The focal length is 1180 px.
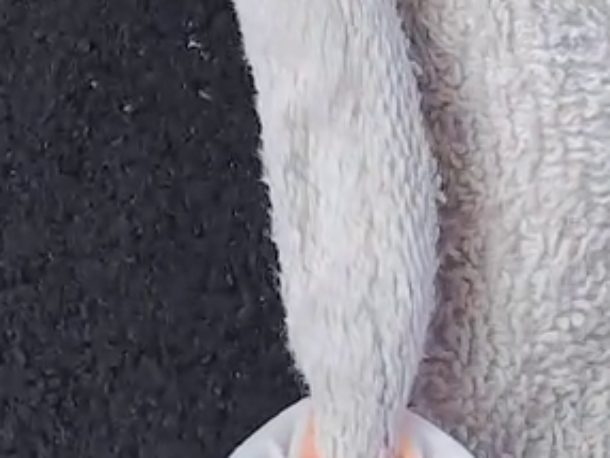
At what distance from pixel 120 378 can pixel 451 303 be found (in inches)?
1.37

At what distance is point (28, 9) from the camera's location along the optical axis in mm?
128

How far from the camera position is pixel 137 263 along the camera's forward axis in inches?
4.76

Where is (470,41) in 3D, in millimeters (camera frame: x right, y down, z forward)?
(18, -21, 127)

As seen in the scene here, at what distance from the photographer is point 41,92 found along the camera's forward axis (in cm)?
12.5

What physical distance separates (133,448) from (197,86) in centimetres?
3.9

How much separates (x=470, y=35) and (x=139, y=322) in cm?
4.7

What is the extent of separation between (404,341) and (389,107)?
0.079 ft

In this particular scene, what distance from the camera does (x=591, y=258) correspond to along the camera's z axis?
4.79 inches

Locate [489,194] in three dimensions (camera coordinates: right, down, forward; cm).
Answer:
(1.9, -0.4, 12.3)

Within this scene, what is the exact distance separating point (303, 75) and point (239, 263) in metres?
0.020

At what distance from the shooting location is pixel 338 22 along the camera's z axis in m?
0.121

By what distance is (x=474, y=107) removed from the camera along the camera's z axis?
12.5cm

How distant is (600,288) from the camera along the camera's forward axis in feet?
0.398

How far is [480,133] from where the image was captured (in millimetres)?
124

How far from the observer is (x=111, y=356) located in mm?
118

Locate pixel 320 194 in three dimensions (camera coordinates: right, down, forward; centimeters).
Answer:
(0.2, -0.3, 11.8)
